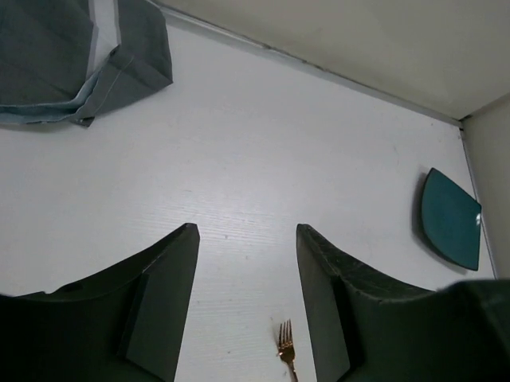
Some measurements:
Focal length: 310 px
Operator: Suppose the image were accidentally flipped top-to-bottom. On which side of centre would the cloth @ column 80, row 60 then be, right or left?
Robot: Left
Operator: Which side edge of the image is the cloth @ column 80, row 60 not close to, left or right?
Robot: Right
